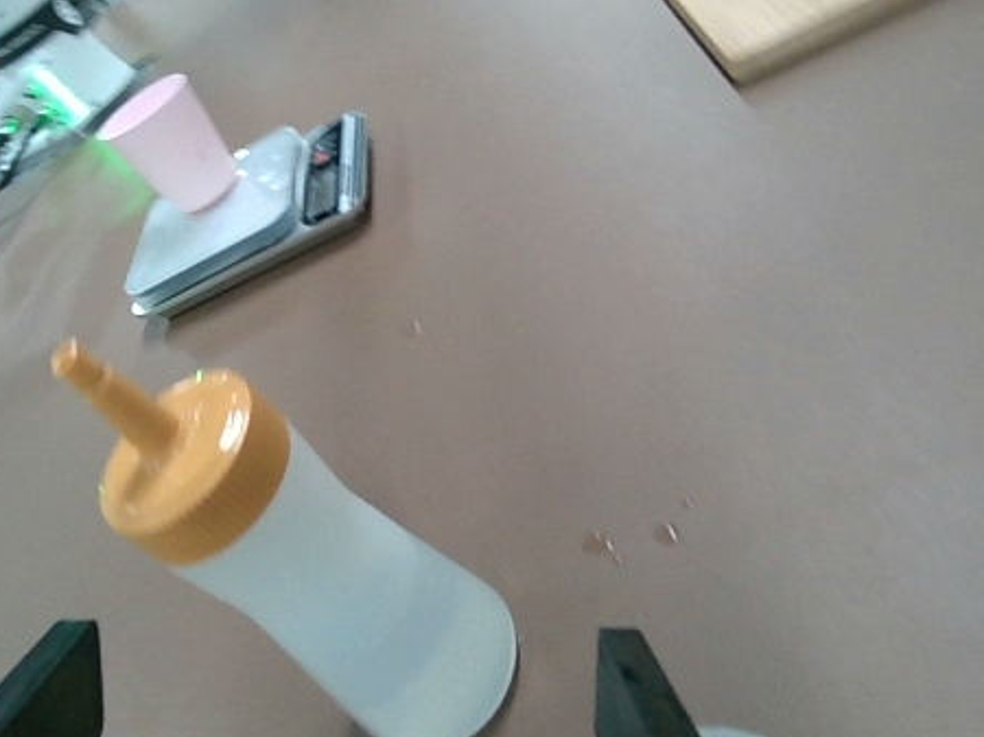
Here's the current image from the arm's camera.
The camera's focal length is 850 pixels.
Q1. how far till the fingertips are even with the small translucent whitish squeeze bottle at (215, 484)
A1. around 49 mm

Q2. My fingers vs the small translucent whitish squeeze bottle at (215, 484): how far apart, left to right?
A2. 38 mm to the left

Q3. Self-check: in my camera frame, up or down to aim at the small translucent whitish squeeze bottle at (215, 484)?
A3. up

